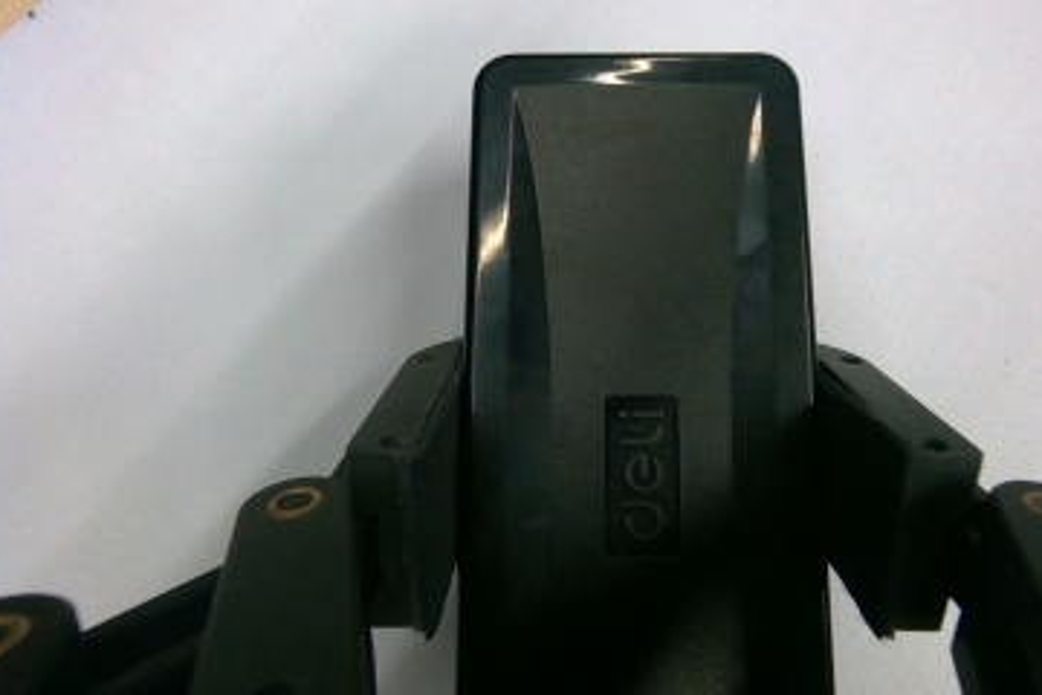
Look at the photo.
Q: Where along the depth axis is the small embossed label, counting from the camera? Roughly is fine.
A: About 3 in
